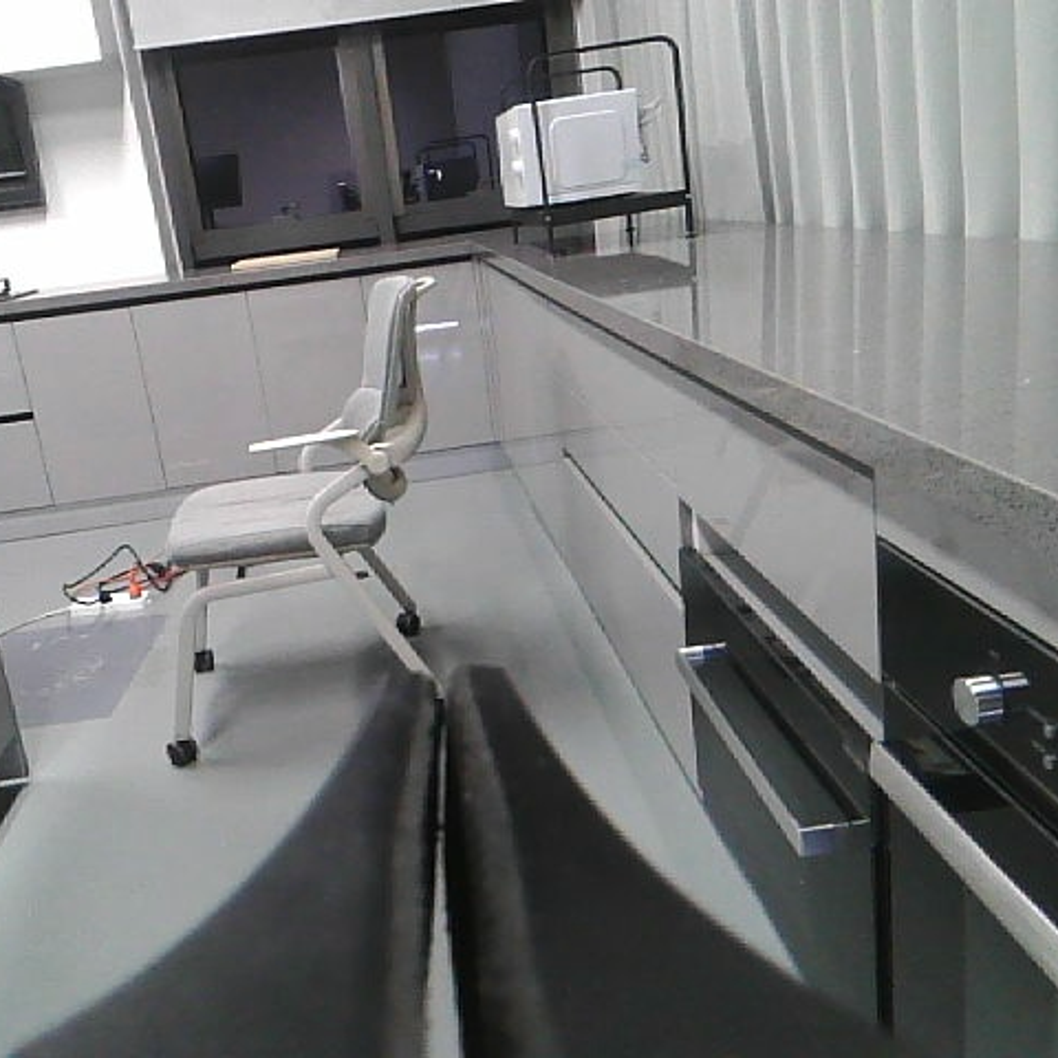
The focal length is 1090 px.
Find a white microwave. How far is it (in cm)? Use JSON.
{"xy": [594, 155], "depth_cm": 269.5}
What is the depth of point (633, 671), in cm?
196.3
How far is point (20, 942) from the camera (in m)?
1.573
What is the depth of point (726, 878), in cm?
142.9
